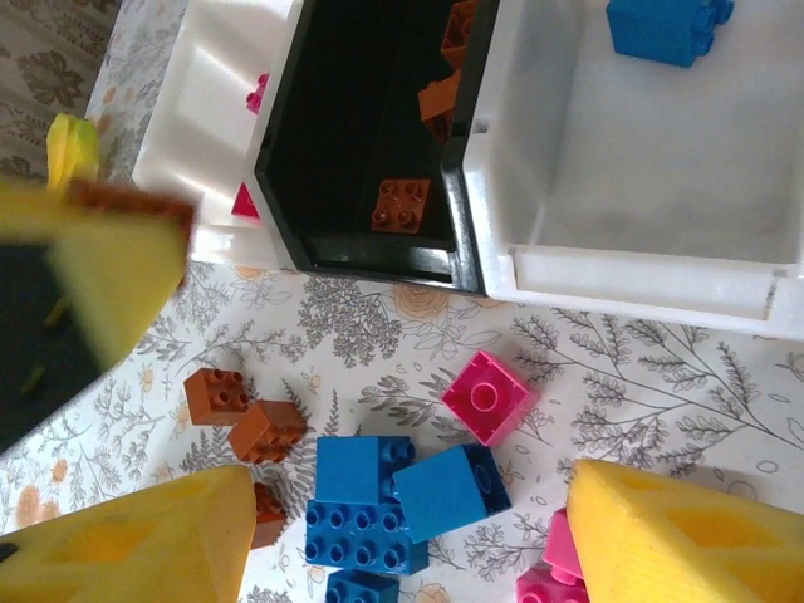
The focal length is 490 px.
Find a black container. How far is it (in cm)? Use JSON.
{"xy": [344, 131], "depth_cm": 29.3}
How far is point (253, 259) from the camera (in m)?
0.310
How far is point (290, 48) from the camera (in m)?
0.264
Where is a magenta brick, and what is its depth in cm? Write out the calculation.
Location: (490, 398)
Endpoints: (459, 376), (518, 425)
Size in pixels = √((518 − 459)² + (425 − 376)²) = 77 px
Actual size ≈ 3.5 cm
Distance from the camera = focal length × actual size ÷ size in pixels = 490 × 3.5 ÷ 77 = 22.3 cm
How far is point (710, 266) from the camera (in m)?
0.169
